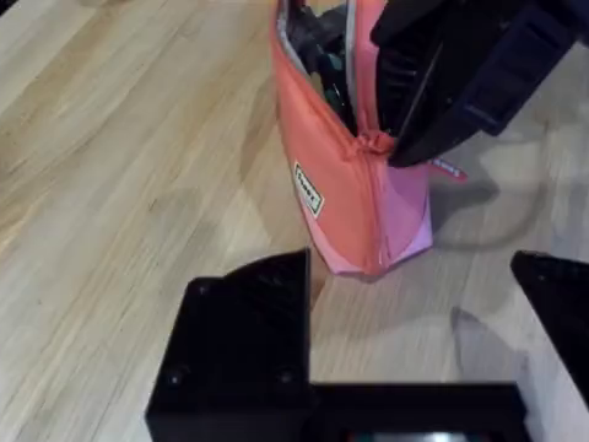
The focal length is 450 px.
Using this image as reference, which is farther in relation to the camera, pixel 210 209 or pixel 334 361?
pixel 210 209

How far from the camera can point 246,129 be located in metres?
0.379

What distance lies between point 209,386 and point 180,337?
0.022 meters

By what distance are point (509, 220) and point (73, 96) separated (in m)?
0.382

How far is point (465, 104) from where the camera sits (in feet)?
0.620

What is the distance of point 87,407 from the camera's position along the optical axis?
282mm

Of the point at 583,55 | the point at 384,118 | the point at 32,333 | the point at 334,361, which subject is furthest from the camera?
the point at 583,55

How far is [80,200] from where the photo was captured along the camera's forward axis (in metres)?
0.354

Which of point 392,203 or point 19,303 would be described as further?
point 19,303

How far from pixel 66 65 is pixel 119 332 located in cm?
26.8

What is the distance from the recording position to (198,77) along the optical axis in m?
0.410

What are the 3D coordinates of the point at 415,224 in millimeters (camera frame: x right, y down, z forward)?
(78, 2, 286)

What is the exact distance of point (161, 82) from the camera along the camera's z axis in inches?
16.11

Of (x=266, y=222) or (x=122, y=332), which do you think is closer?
(x=122, y=332)

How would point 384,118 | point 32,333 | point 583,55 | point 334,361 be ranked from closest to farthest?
point 384,118
point 334,361
point 32,333
point 583,55

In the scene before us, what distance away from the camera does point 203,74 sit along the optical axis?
0.412 meters

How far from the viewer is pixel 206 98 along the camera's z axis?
0.398m

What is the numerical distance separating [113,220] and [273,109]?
0.158 m

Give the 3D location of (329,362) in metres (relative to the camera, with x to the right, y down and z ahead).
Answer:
(0.023, 0.091, 0.285)

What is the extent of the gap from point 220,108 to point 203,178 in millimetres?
72

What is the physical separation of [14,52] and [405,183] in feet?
1.309

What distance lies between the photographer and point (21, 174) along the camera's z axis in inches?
14.53

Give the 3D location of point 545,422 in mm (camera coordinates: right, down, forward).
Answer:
(151, 121, 261)
